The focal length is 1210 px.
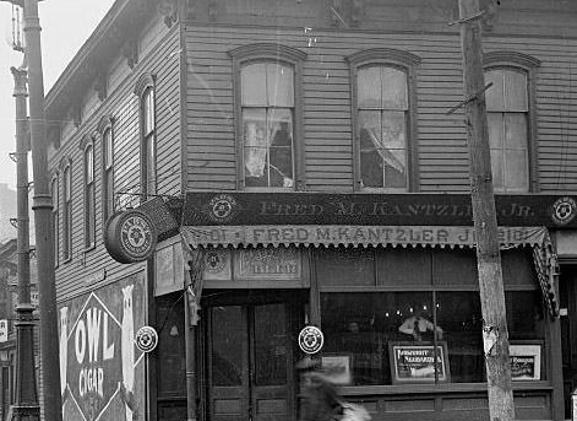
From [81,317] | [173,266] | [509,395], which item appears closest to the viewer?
[509,395]

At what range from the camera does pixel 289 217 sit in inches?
750

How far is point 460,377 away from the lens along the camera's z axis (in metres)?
19.9

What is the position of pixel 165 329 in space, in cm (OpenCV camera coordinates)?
(-207, 201, 2039)

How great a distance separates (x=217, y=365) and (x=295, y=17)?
230 inches

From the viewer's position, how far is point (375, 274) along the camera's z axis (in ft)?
64.1

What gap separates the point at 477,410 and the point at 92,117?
36.2ft

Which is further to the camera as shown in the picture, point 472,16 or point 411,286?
point 411,286

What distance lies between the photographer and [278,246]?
62.1ft

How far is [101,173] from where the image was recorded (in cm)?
2495

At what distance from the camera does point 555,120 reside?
20888mm

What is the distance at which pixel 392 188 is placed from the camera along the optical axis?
20120 mm

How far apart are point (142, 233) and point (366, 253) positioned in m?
3.61

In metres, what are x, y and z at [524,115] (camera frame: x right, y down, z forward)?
(4.06, -1.62, 20.88)

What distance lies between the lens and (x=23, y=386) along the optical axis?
45.3ft

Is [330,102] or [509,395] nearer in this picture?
[509,395]

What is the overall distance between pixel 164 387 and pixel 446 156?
615cm

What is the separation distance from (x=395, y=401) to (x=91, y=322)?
809cm

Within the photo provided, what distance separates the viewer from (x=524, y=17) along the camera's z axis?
830 inches

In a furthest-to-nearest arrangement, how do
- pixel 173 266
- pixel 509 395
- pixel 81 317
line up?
pixel 81 317 > pixel 173 266 > pixel 509 395

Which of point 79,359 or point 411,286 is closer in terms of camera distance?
point 411,286

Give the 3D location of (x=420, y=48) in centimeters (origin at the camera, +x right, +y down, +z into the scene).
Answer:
(224, -273, 2052)

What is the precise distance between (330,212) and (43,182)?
282 inches
